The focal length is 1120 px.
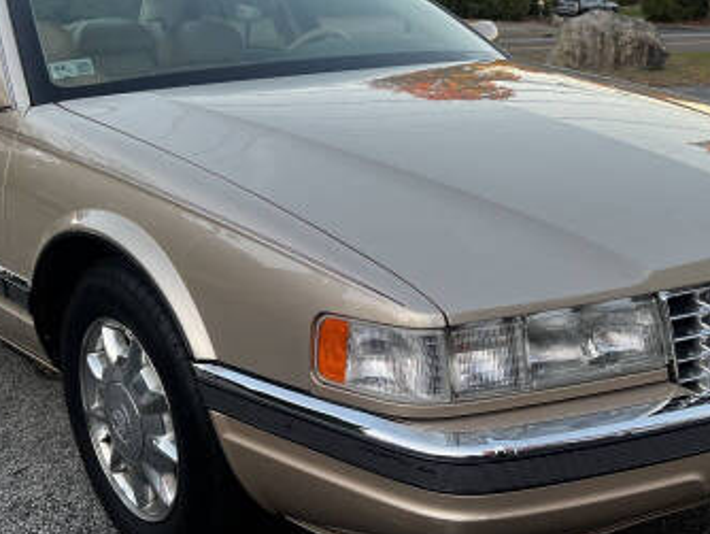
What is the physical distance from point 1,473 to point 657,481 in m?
2.03

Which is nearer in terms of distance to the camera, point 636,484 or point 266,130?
point 636,484

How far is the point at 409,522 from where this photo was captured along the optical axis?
1994 mm

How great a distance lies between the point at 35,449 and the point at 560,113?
1.88m

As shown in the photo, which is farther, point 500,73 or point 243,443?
point 500,73

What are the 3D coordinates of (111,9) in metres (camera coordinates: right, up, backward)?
(-0.71, 0.76, -3.33)

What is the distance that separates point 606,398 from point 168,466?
107 cm

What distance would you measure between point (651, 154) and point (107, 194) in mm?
1273

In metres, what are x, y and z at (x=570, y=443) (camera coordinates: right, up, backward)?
(0.39, -0.32, -1.98)

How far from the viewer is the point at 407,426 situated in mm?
1995

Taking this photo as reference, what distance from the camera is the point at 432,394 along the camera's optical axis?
6.53ft

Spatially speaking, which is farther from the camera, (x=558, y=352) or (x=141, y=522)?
(x=141, y=522)

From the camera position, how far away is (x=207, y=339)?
7.59ft

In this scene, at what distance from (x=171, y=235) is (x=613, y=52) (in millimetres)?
15046

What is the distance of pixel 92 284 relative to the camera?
270cm

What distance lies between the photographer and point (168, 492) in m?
2.62

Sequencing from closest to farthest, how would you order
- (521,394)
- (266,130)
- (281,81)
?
(521,394)
(266,130)
(281,81)

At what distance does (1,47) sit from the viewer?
10.5ft

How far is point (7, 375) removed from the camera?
4.07 meters

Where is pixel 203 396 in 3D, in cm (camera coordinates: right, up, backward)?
(-31, -27, -232)

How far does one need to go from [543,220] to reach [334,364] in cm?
51

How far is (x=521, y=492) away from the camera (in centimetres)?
196

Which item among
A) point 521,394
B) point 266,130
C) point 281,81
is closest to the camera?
point 521,394
